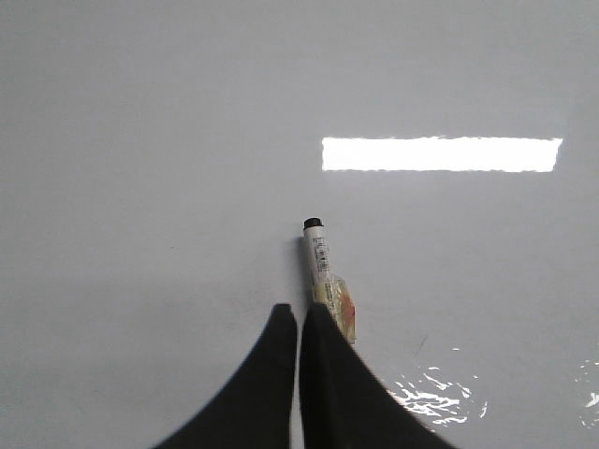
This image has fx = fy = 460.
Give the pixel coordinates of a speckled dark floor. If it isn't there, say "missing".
missing

